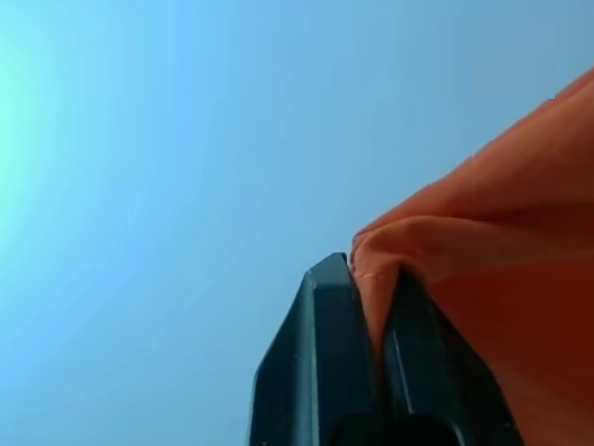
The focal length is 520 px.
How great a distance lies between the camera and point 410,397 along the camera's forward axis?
6.3 centimetres

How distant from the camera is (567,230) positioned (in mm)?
81

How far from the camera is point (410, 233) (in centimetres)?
8.0

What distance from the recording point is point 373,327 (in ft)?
0.238

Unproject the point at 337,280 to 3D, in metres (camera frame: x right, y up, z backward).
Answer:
(0.006, -0.009, -0.078)

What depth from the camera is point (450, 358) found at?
0.228 feet

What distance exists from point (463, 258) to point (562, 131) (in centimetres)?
2.4

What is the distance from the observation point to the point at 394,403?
0.064 metres

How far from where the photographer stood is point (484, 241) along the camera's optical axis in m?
0.080

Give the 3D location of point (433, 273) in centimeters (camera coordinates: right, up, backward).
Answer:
(2.1, -0.8, -8.1)

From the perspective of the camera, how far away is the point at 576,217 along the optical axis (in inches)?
3.16

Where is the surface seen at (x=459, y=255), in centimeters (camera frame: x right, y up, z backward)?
(2.5, -0.5, -8.0)

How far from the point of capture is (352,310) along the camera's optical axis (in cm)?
7.2
